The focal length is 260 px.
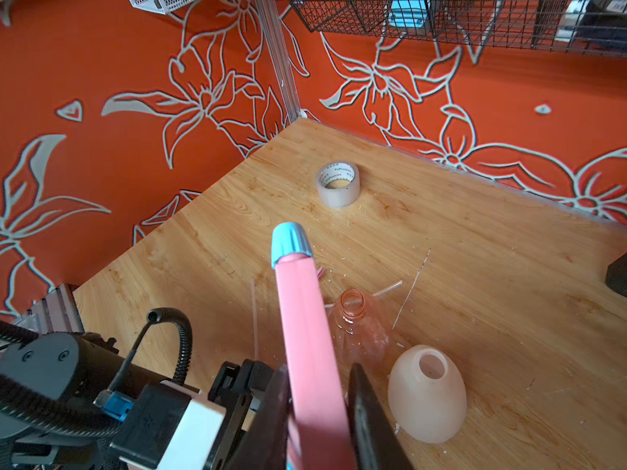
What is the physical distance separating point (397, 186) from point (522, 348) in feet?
1.102

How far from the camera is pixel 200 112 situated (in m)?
0.664

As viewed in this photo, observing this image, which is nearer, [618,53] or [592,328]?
[618,53]

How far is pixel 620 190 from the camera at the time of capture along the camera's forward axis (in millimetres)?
398

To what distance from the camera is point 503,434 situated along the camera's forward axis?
11.80 inches

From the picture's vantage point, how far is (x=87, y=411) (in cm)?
15.4

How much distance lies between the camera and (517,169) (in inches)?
19.11

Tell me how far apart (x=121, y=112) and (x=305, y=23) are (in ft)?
1.372

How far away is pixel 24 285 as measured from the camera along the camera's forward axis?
1.869 ft

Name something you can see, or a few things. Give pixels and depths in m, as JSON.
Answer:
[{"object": "pink-and-blue nozzle", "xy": [301, 310], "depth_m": 0.090}]

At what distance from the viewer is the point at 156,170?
651mm

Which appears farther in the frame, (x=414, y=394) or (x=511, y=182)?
(x=511, y=182)

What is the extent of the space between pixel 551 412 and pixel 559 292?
0.155 m

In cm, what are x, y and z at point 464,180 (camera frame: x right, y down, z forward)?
(31.1, -10.5, 53.0)

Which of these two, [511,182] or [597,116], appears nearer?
[597,116]

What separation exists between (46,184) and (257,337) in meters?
0.501

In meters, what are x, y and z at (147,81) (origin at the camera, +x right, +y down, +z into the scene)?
(-0.354, -0.305, 0.563)

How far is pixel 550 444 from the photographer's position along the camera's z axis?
0.286 meters
